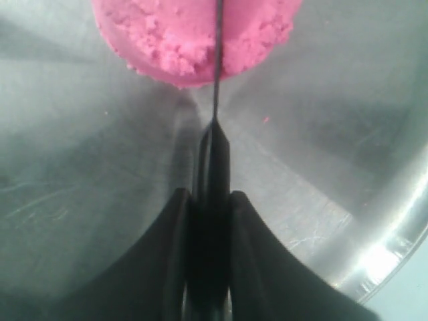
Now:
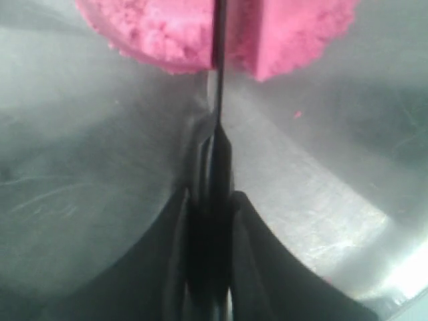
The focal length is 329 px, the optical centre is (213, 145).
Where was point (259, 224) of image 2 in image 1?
on the gripper
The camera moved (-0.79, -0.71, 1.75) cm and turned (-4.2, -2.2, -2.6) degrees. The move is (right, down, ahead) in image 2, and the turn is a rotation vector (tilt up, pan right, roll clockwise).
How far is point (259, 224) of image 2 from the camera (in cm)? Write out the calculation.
In image 1: it moves with the camera, so can't triangulate
Depth by eye: about 9.3 cm
